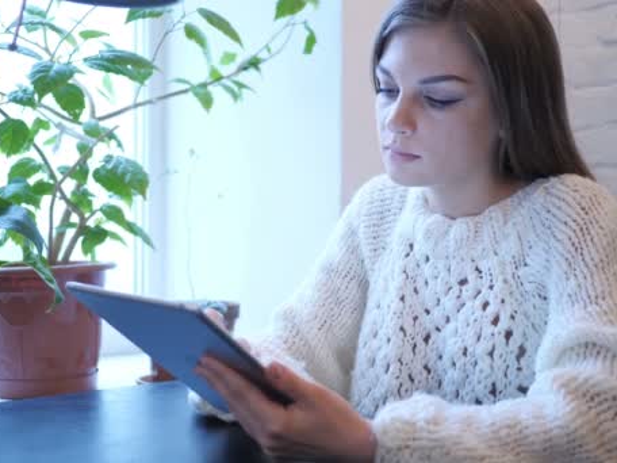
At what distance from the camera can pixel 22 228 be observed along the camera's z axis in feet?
3.74

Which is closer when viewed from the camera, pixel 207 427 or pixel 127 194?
pixel 207 427

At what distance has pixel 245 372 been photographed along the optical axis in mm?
746

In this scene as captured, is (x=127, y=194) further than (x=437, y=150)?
Yes

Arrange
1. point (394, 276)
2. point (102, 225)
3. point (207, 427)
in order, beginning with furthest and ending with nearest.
point (102, 225) > point (394, 276) > point (207, 427)

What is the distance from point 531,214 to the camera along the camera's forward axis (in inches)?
39.1

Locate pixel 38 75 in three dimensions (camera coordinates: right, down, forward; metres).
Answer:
(-0.42, -0.25, 1.31)

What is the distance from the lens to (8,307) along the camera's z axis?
1412mm

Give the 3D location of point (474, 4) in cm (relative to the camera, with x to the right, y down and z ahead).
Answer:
(19, -26, 97)

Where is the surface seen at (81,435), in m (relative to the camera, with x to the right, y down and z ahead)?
(-0.23, 0.21, 0.84)

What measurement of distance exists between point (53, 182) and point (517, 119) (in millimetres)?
893

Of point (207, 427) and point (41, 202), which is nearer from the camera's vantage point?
point (207, 427)

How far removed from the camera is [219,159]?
191 centimetres

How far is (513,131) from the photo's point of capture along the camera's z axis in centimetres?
99

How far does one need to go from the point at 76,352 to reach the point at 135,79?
492mm

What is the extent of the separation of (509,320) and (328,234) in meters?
0.71

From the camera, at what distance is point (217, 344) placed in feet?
2.30

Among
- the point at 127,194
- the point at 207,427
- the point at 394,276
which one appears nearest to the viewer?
the point at 207,427

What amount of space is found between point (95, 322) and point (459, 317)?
2.44 ft

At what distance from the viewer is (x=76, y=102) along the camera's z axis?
1.35 m

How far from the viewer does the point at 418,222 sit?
1.10m

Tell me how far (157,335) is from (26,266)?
0.77 meters

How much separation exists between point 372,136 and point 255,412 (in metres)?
0.92
